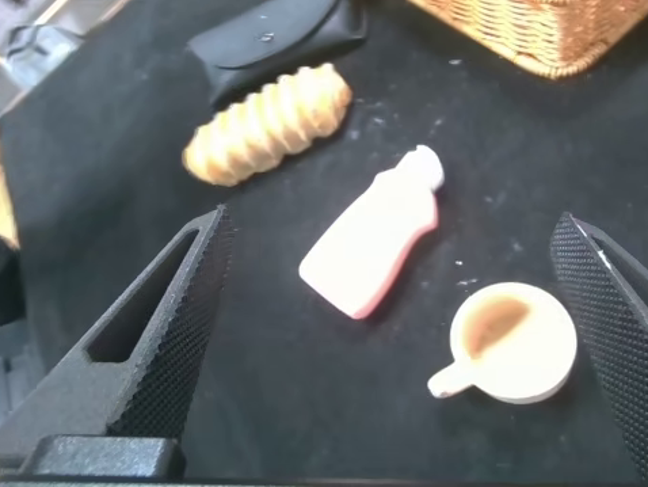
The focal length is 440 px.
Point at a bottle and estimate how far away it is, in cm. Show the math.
Location: (351, 263)
Edges: (326, 299), (437, 157)
Size in the image = √((437 - 326)² + (299 - 157)²) = 180 px
Actual size ≈ 11.5 cm
Depth = focal length · actual size / size in the image = 440 · 11.5 / 180 = 28.1 cm
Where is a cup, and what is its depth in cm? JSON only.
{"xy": [514, 330], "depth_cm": 23.7}
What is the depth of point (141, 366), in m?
0.078
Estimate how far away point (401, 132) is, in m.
0.331
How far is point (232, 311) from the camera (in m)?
0.327
